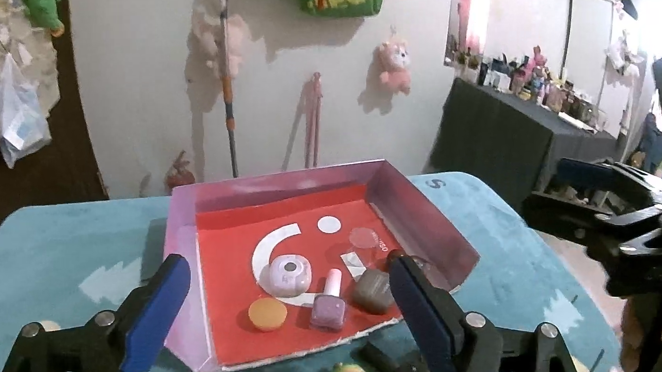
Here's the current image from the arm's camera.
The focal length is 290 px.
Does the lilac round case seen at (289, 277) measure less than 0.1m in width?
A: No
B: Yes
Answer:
B
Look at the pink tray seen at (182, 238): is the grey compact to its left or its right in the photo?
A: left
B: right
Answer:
B
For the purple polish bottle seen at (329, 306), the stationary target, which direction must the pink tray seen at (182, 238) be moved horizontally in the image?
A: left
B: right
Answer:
B
